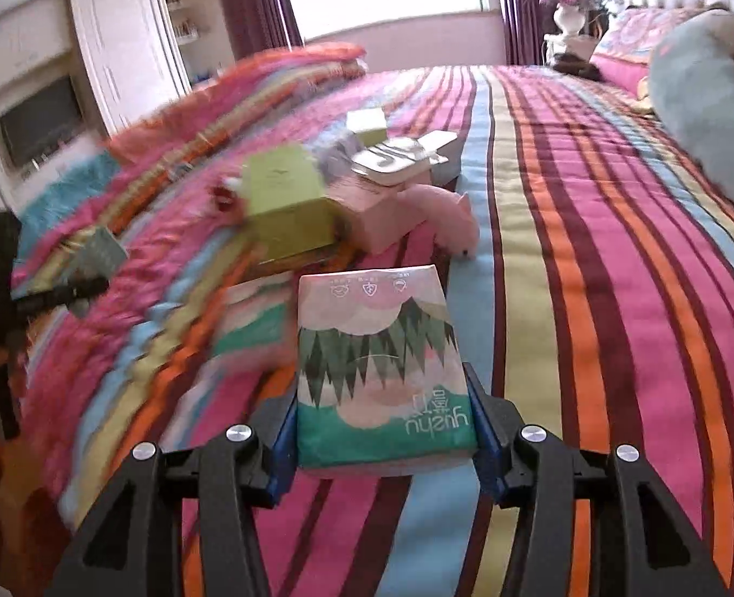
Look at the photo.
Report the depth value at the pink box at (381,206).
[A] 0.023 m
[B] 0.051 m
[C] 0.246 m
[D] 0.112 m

C

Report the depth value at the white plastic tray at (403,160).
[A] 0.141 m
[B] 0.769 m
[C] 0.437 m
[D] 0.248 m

D

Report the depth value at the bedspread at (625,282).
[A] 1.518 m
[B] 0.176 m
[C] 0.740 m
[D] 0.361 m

B

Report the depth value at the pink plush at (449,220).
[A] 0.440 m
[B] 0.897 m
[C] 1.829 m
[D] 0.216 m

D

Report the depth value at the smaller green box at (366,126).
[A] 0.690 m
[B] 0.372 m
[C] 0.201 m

B

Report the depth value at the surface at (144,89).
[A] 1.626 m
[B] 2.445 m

A

